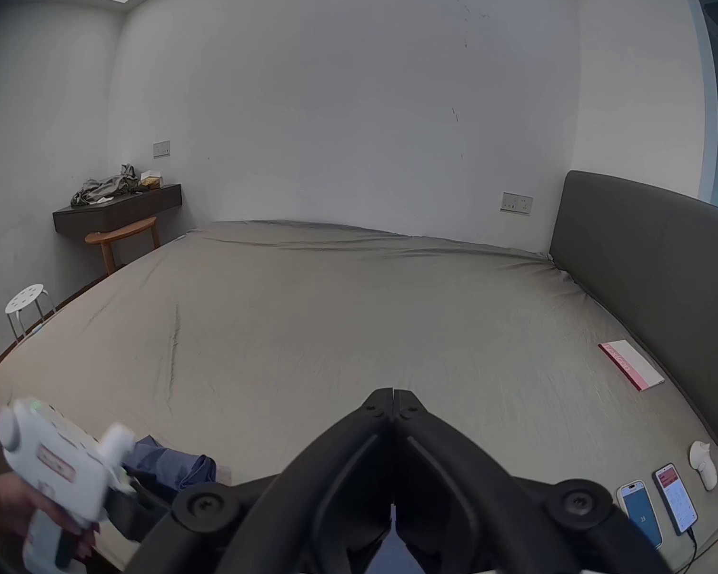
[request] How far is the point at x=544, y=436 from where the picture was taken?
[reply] 0.359 m
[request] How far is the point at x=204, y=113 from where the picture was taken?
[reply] 1.235 m
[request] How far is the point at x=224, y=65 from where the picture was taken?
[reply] 1.092 m
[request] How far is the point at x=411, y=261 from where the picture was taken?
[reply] 1.058 m
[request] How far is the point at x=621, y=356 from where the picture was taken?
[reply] 0.505 m
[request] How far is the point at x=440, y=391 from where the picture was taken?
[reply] 0.479 m
